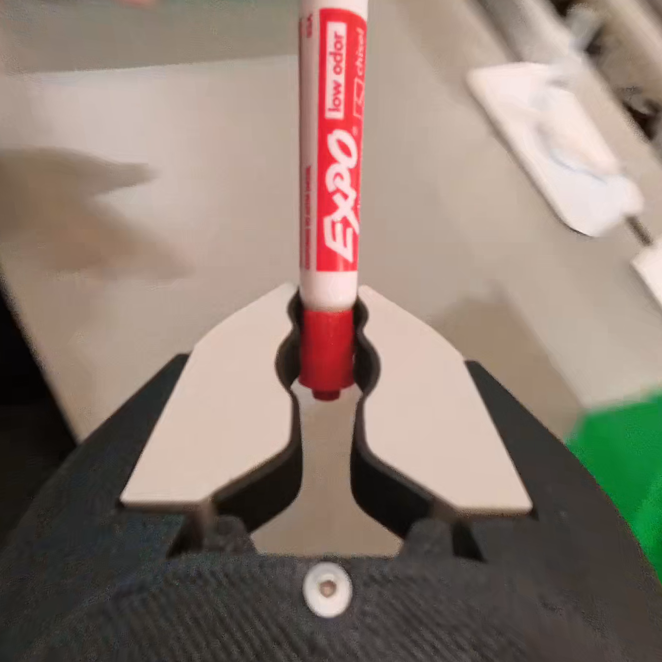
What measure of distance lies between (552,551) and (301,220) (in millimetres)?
91

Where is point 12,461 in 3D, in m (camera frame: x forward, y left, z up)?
(0.251, 0.198, -0.080)

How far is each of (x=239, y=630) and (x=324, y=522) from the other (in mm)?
201

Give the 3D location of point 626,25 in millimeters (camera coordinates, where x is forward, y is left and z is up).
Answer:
(307, -234, 243)

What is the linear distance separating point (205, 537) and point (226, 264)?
21.9 centimetres

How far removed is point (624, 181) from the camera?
0.498 meters

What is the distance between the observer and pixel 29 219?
221 mm

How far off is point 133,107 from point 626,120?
0.652 meters

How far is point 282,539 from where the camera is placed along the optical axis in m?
0.224

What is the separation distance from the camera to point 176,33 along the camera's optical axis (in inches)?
11.86

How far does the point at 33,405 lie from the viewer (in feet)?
0.947

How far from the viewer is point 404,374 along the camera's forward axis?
0.092 meters

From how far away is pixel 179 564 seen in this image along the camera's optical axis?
0.054 meters

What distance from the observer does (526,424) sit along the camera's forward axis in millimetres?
81

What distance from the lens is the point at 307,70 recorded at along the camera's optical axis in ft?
0.325

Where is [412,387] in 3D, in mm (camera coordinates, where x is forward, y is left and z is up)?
(89, -18, -12)
